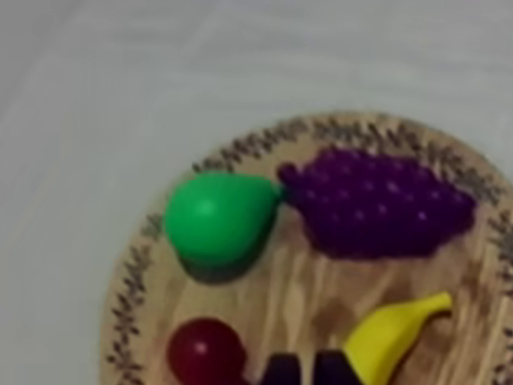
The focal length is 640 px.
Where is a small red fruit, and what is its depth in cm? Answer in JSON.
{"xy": [207, 354], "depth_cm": 40.3}
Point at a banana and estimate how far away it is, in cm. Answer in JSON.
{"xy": [394, 338], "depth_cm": 38.7}
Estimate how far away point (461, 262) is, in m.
0.423
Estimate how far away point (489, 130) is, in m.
0.460
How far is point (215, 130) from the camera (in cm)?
54.1
